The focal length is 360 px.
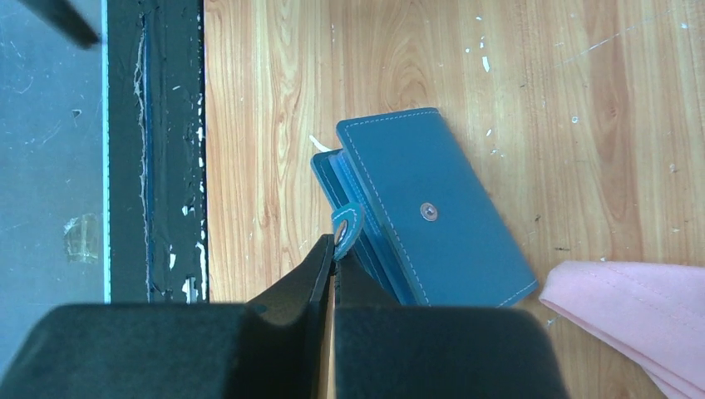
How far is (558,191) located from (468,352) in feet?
0.58

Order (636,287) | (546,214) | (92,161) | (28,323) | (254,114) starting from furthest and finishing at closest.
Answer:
(28,323) > (92,161) > (254,114) > (546,214) > (636,287)

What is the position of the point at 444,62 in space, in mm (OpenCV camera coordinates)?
(55, -77, 205)

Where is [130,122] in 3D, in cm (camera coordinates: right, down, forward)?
(-19.9, -6.8, 32.2)

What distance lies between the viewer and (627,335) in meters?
0.16

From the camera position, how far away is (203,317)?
0.108 ft

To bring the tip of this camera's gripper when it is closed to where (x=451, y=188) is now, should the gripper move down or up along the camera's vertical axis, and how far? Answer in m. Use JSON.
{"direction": "up", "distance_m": 0.024}

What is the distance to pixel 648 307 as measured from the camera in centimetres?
15.4

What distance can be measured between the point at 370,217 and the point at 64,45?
1.360ft

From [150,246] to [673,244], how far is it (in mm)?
351

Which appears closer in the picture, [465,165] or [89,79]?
[465,165]

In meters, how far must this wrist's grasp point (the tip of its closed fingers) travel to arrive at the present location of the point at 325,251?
0.03

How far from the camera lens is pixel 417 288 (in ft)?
0.47

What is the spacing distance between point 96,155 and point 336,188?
29.8cm

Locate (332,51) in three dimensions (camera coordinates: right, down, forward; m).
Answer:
(-0.011, -0.097, 0.237)

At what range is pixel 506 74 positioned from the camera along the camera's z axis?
19.0 centimetres

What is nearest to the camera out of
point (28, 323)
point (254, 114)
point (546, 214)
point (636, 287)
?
point (636, 287)

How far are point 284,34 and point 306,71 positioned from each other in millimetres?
35

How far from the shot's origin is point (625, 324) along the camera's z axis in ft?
0.51

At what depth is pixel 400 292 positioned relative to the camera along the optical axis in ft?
0.49

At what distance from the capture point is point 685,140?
15.8 cm

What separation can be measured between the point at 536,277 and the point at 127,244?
0.32 meters

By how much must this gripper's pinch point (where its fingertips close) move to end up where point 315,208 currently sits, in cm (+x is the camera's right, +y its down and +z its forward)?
(-1.7, -1.2, 9.0)

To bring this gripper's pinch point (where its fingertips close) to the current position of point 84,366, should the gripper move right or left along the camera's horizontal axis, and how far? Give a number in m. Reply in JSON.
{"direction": "left", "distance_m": 0.017}

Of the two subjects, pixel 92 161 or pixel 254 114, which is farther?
pixel 92 161

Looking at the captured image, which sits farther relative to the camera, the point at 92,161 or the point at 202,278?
the point at 92,161

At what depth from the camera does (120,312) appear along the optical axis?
3.3 centimetres
